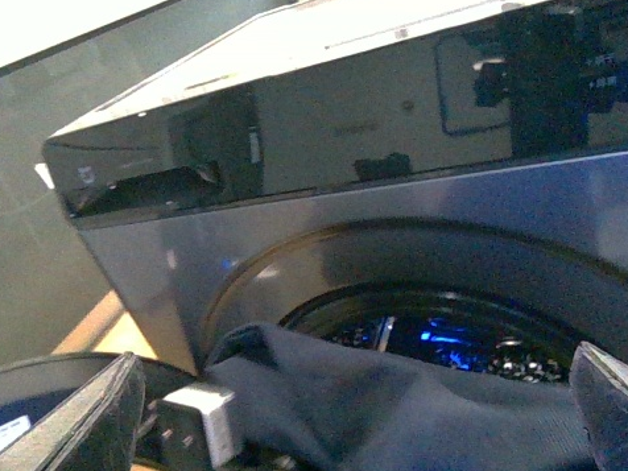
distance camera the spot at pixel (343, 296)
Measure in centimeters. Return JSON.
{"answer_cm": 46}
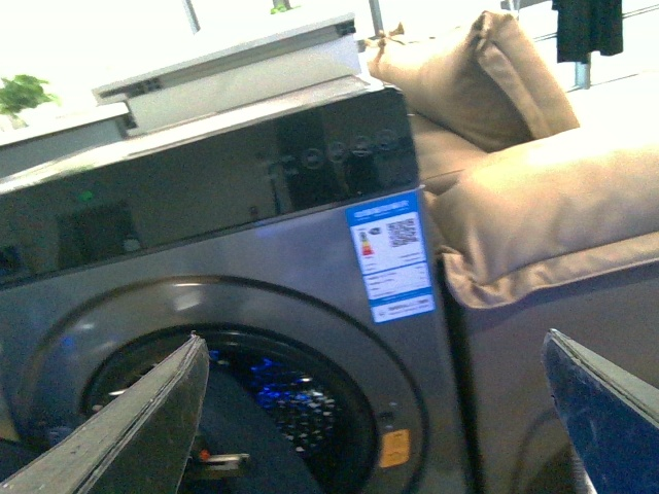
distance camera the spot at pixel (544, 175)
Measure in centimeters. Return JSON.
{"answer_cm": 46}
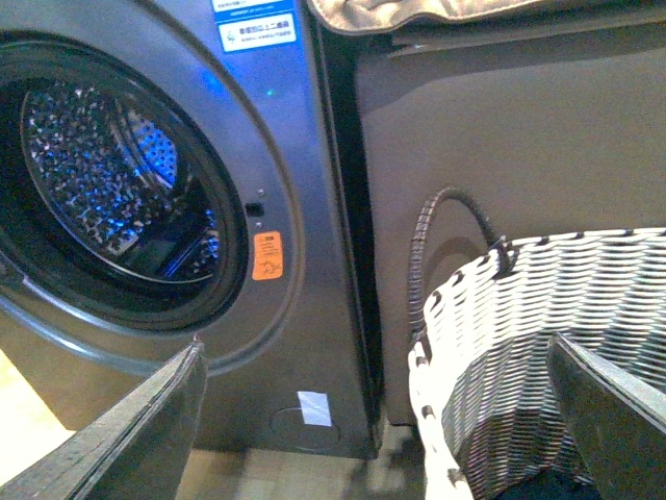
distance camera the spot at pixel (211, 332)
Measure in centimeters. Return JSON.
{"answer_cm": 57}
